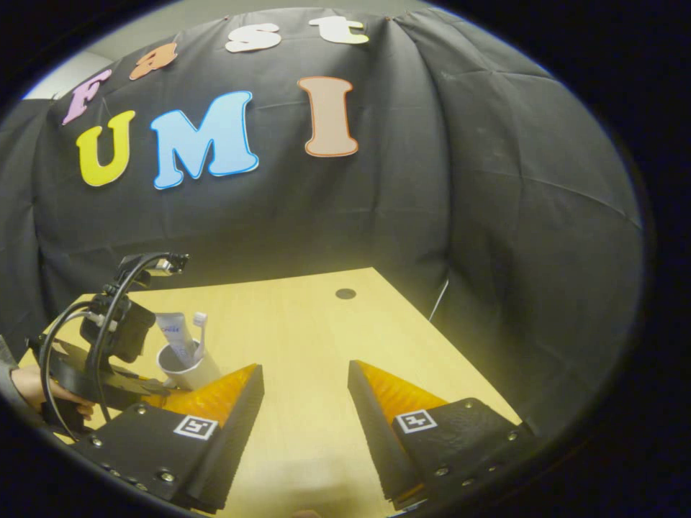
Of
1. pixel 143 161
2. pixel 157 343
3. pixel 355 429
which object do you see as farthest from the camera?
pixel 143 161

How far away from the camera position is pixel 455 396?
0.822 feet

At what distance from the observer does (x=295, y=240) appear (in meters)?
0.663

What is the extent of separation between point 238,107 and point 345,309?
0.678 metres

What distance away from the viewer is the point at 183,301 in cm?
51.1

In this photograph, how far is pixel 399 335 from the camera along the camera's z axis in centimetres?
41.1

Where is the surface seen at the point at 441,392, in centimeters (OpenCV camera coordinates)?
(15.2, 21.3, 26.4)

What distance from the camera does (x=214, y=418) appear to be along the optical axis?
6.4 centimetres

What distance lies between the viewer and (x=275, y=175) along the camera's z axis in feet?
1.864

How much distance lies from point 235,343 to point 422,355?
0.337 m

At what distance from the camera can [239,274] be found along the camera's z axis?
670 mm

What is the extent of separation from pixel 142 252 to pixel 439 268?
102.1cm

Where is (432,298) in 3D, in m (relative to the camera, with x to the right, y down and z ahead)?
(0.329, 0.161, 0.806)

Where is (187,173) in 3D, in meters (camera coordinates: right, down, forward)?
(-0.446, -0.295, 0.519)

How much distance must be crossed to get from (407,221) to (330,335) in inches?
17.73

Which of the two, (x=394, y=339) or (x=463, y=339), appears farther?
(x=463, y=339)

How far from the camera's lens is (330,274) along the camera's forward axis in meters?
0.719

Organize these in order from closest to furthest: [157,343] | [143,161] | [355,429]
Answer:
[355,429]
[157,343]
[143,161]

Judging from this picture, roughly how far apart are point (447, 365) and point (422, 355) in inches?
1.95

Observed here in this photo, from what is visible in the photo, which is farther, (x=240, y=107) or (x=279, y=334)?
(x=240, y=107)

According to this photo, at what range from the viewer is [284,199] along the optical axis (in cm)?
60.6

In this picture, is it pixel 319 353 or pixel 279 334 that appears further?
pixel 279 334

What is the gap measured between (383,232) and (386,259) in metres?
0.098
